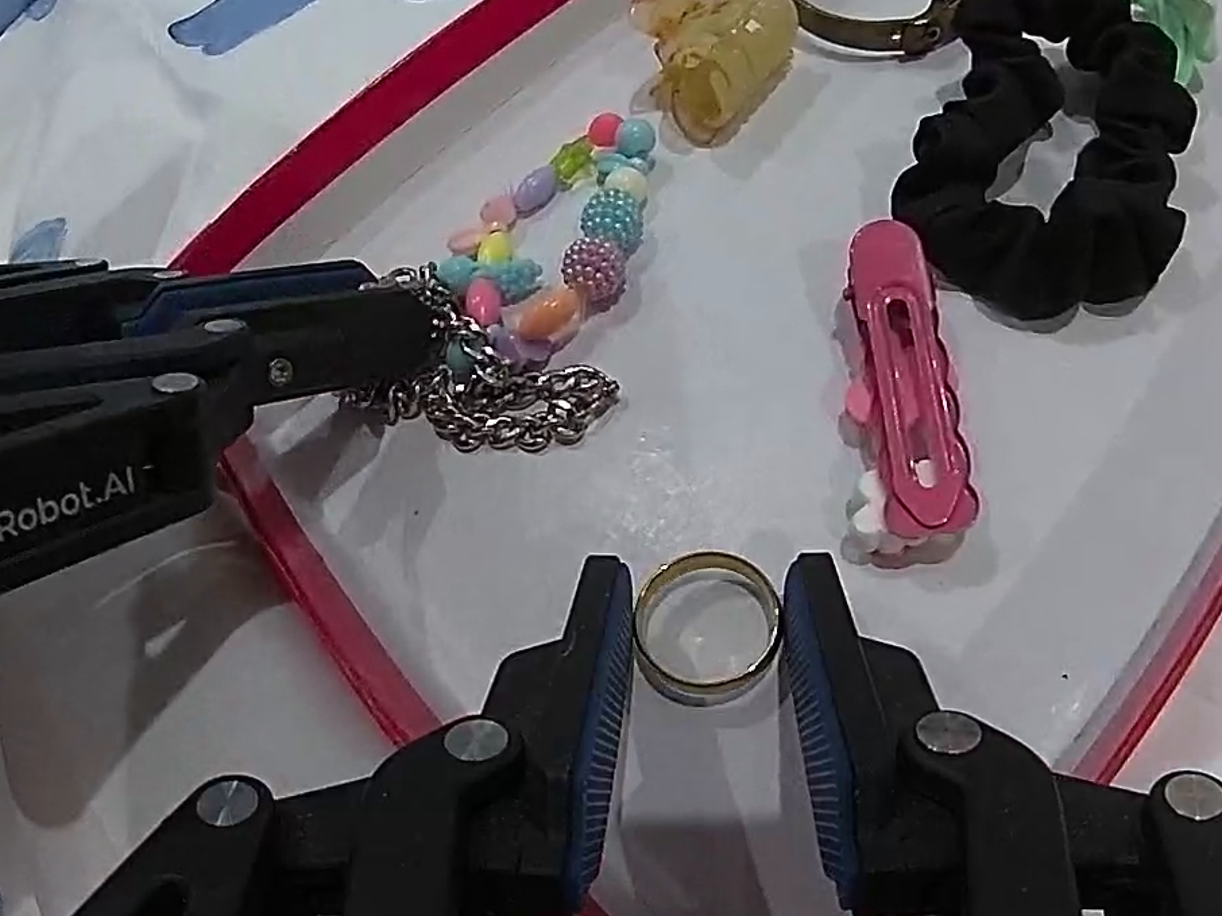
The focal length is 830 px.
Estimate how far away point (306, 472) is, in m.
0.17
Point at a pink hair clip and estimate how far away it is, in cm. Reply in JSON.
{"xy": [907, 374], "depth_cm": 13.6}
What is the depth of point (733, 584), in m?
0.13
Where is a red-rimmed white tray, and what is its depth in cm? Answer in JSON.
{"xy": [1155, 432], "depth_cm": 13.0}
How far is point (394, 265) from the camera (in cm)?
19.3
